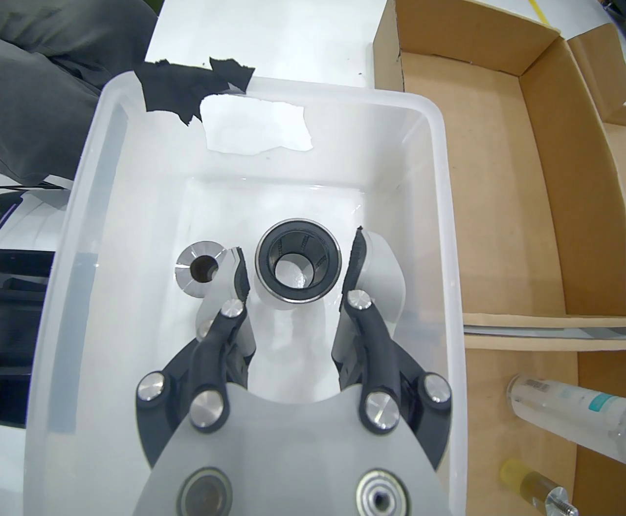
Estimate the camera's range to the point at [227, 125]. -> 16.0 cm.
how much further back is the point at [557, 182] compared to the point at [60, 341] -> 13.9 cm behind.
Which has more distance from the camera: the point at [118, 101] or the point at [72, 380]? -> That would be the point at [118, 101].
Find the depth of the point at [256, 108]. -> Somewhere near 14.5 cm.
I want to know how far the point at [60, 341] is from the point at [557, 182]. -> Approximately 42.9 cm.
